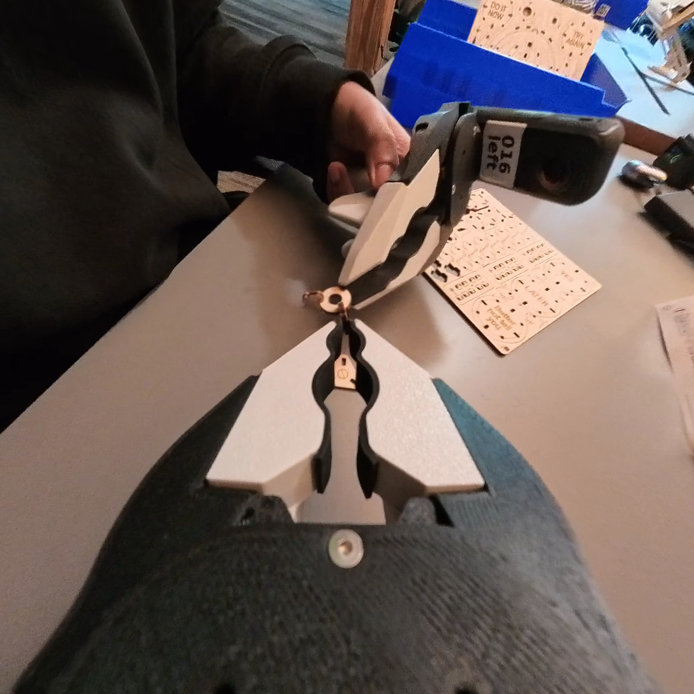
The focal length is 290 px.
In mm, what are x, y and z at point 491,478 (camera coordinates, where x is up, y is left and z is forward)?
(-29, -32, 65)

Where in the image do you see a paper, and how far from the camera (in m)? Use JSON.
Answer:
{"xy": [680, 338], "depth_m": 0.290}

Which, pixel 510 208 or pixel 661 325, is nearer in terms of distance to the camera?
pixel 661 325

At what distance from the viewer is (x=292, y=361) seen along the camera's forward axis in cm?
10.1

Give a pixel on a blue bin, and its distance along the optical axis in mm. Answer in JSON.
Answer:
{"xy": [469, 75], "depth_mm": 365}

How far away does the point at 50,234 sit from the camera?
0.527 ft

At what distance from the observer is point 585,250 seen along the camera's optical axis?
35.6 centimetres

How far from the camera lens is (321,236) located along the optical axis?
28.3 cm

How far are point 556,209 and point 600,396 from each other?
0.28m

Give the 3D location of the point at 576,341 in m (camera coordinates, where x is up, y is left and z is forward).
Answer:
(0.005, -0.217, 0.275)

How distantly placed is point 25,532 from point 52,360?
10.1 cm

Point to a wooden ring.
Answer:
(325, 304)

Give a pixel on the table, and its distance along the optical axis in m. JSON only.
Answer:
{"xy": [150, 375], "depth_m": 0.187}

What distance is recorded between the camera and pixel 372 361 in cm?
10.2

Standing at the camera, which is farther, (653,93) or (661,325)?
(653,93)

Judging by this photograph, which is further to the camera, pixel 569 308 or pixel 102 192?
pixel 569 308

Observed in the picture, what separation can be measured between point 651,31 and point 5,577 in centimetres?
294.2

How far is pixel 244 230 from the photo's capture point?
0.27 metres

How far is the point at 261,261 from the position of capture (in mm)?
252

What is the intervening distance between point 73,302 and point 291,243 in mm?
163

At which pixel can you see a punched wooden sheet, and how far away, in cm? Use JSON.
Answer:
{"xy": [526, 285], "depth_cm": 30.0}

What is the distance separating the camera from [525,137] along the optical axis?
18.9 cm
